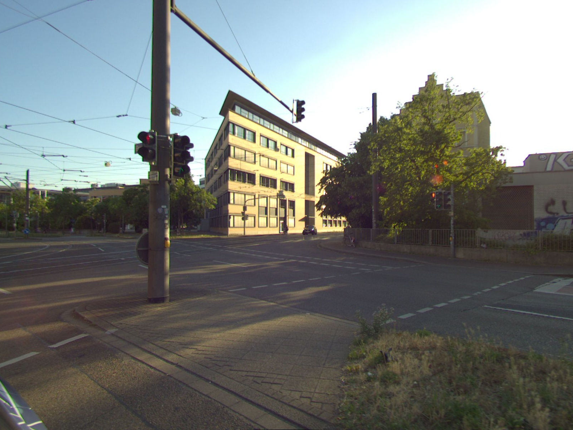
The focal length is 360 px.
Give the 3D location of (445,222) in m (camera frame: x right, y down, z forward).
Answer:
(8.07, 0.39, 18.08)

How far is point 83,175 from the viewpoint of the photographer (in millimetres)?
26832

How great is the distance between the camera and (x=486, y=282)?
10178 mm

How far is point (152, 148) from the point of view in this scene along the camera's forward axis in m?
6.61

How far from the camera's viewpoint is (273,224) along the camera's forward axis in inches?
2628

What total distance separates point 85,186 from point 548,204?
122 ft

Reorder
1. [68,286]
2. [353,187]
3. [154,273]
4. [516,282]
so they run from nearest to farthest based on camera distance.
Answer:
[68,286]
[516,282]
[154,273]
[353,187]

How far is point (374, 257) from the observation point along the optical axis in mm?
19056

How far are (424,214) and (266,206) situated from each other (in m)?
47.3

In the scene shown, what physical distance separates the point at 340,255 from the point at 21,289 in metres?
16.2

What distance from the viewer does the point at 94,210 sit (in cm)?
6837

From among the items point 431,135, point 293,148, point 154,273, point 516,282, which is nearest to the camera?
point 516,282

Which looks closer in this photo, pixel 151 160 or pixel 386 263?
pixel 151 160

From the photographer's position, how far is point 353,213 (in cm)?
2744

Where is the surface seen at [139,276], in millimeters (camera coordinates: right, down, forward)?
(-4734, 1926, 11589)

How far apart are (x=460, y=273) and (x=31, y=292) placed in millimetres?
12921

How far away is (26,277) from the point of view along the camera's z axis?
1198 cm

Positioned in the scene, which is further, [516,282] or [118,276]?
[118,276]

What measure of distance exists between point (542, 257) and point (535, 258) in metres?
0.26

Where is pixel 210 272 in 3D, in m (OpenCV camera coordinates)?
(-2.73, 1.99, 12.78)

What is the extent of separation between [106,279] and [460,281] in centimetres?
1061

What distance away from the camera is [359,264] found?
622 inches

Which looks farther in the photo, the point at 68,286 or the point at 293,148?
the point at 293,148
